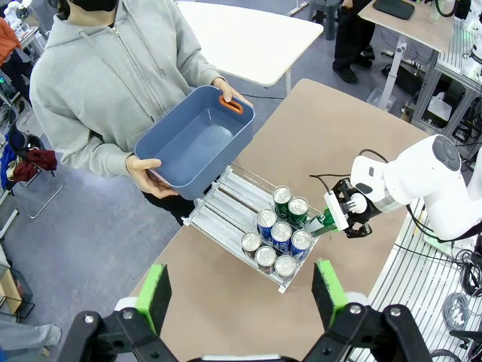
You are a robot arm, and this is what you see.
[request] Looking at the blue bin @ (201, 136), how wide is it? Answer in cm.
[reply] 27.3 cm
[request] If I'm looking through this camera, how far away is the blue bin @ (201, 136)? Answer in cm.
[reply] 76.1 cm
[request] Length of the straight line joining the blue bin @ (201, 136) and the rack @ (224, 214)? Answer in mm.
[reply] 255 mm
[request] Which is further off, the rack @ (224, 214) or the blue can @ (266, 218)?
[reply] the rack
